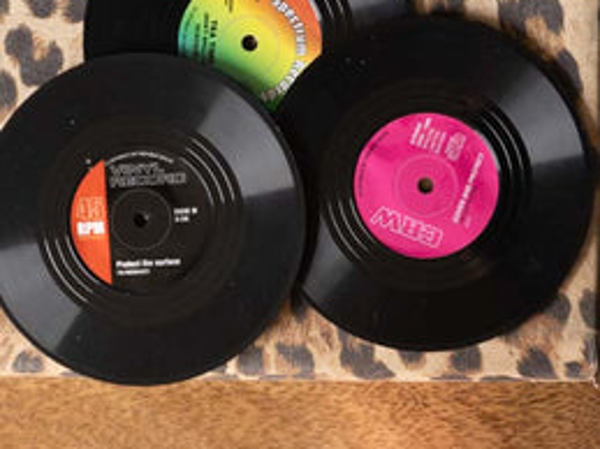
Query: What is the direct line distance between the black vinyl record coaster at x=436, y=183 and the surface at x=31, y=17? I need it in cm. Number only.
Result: 13.4
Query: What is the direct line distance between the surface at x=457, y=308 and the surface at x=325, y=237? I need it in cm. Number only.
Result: 4.6
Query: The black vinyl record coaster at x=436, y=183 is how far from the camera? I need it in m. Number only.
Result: 0.628
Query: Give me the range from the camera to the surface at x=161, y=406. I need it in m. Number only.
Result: 0.688
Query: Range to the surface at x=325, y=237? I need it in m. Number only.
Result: 0.626
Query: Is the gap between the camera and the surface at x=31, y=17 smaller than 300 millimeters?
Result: No
